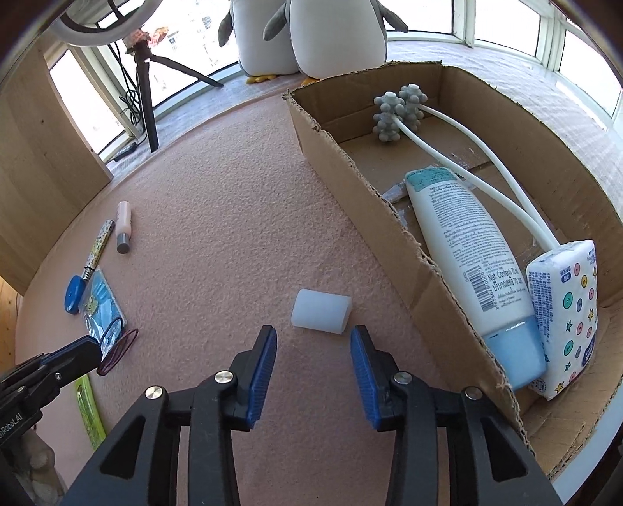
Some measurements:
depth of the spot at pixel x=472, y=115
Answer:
Depth: 6.0 inches.
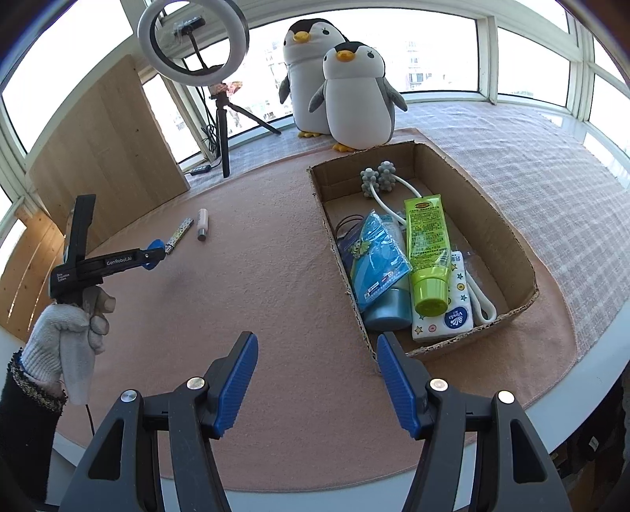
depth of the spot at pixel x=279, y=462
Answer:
Depth: 6.9 inches.
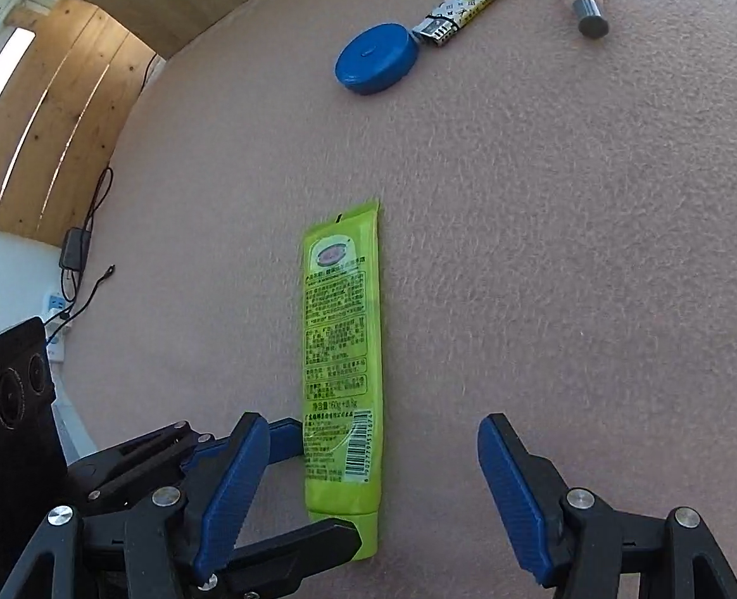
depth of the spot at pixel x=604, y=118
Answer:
Depth: 4.8 inches.
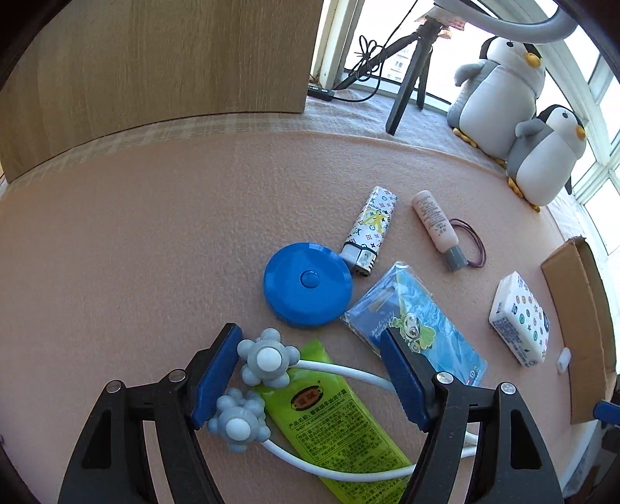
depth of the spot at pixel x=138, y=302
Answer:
Depth: 4.5 inches.
